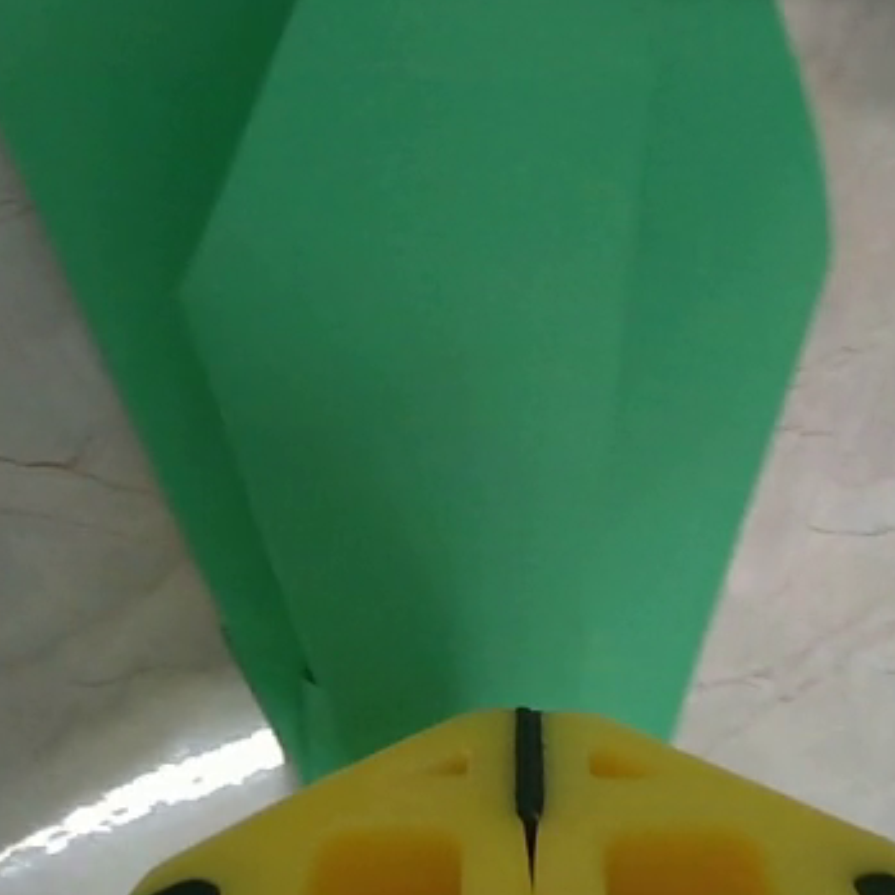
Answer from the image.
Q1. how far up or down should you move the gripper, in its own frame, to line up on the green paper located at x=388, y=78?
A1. up: 2.2 inches

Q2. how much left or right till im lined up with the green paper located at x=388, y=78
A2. left: 0.6 inches

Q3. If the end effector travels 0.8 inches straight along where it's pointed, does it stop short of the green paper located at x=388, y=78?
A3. yes

